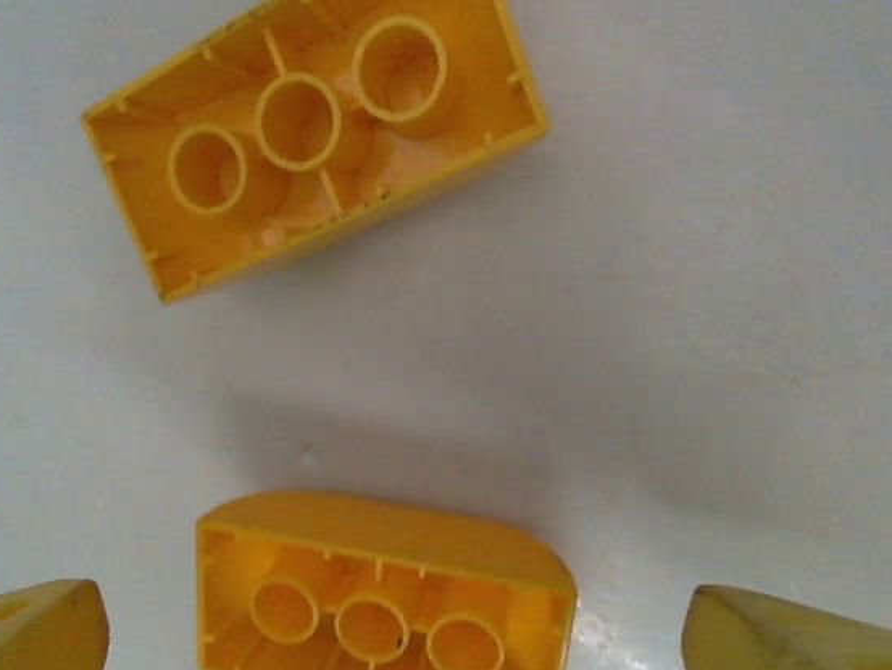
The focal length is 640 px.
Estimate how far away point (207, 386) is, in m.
0.13
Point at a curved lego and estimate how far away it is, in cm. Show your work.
Pixel: (383, 622)
Endpoints: (198, 580), (565, 646)
Size in pixels = √((565 - 198)² + (646 - 580)²) = 373 px
True size ≈ 6.2 cm
Depth = focal length × true size / size in pixels = 640 × 6.2 / 373 = 10.6 cm
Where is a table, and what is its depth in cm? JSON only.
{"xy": [715, 323], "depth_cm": 10.2}
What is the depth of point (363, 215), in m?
0.09
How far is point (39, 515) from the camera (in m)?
0.15
